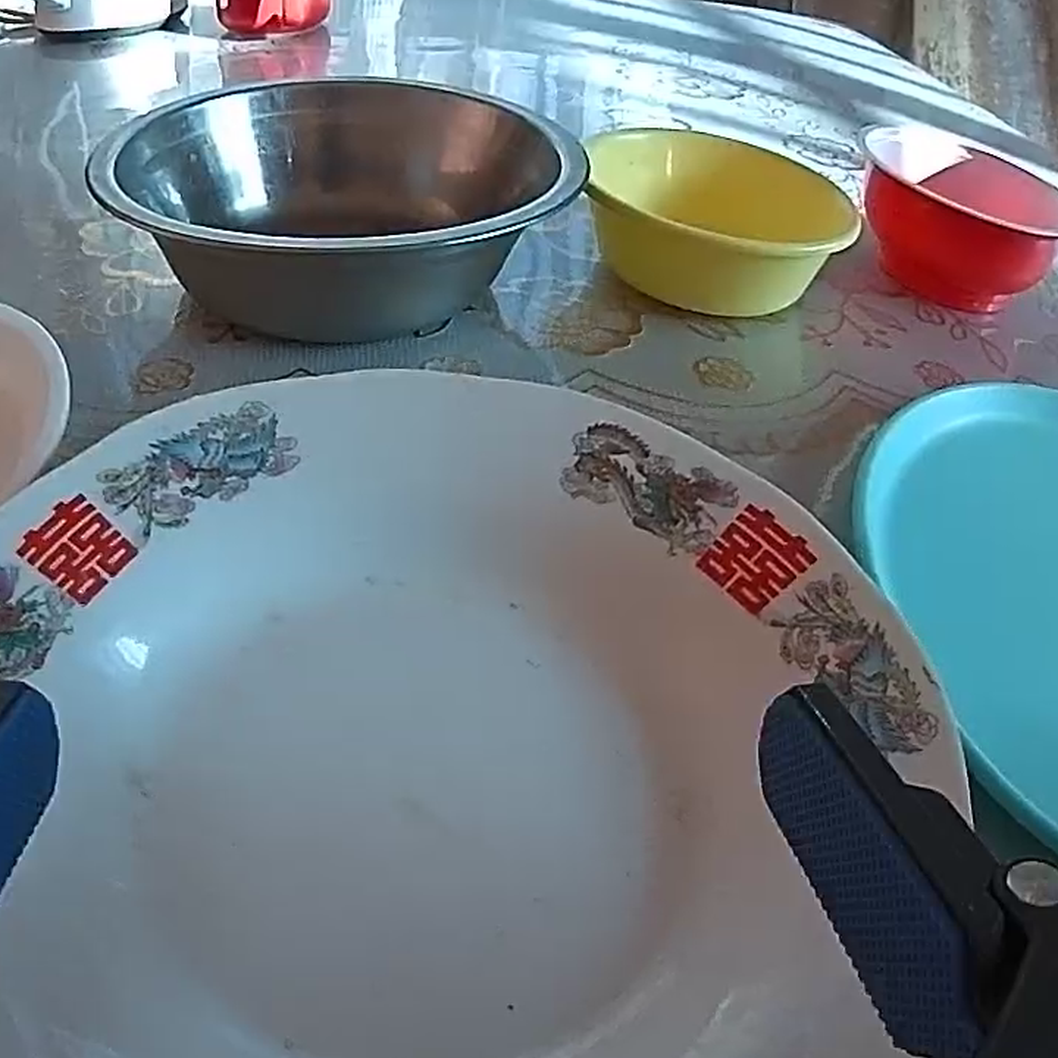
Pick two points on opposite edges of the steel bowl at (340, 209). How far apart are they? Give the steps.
Physical size ≈ 13.9 cm
Opposite edges: (128, 224), (577, 196)
Size in the image = √((577 - 128)² + (224 - 196)²) = 450 px
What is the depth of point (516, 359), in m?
0.298
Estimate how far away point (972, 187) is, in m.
0.377
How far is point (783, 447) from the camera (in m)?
0.263
